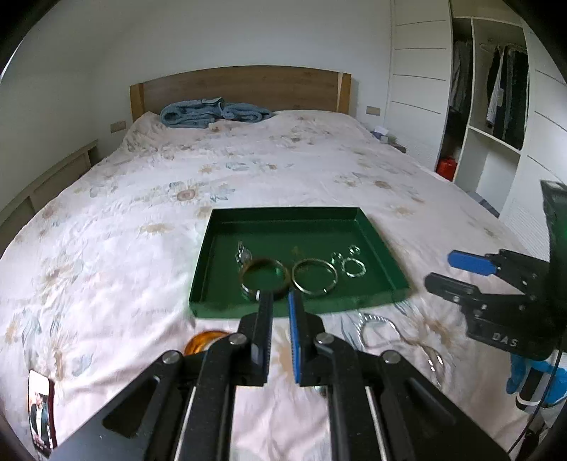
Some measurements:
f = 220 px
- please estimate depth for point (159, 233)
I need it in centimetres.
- 38.7 cm
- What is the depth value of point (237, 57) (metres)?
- 1.250 m
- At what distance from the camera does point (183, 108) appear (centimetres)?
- 113.2 cm
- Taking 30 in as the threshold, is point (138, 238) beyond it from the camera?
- nope
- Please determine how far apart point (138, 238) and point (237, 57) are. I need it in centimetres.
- 166.9 cm
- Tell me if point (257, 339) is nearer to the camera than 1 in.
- nope
